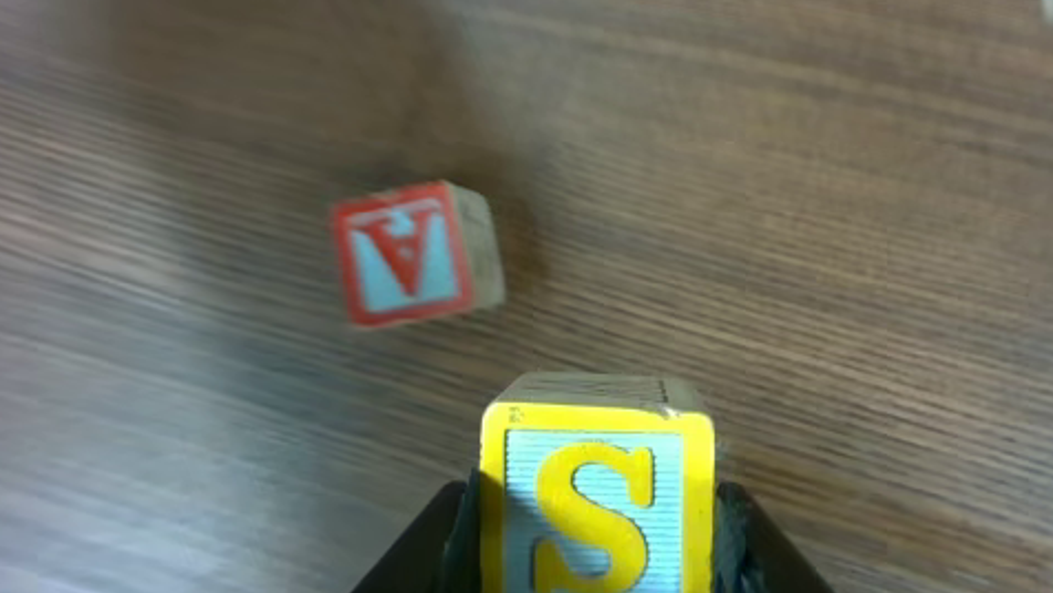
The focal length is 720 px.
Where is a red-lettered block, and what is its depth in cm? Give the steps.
Position in the image: (414, 233)
Edges: (406, 189), (430, 317)
Span in pixels = sqrt((430 - 406)**2 + (317 - 189)**2) = 130 px
Actual span ~ 3.0 cm
Depth = focal length * actual span / span in pixels = 720 * 3.0 / 130 = 16.6 cm
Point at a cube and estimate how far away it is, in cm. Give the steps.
Position in the image: (596, 441)
Edges: (483, 510), (711, 510)
Span in pixels = 711 - 483 = 228 px
Actual span ~ 2.8 cm
Depth = focal length * actual span / span in pixels = 720 * 2.8 / 228 = 8.8 cm
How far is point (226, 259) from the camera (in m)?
0.201
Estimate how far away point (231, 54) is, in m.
0.202
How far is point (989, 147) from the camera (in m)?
0.178
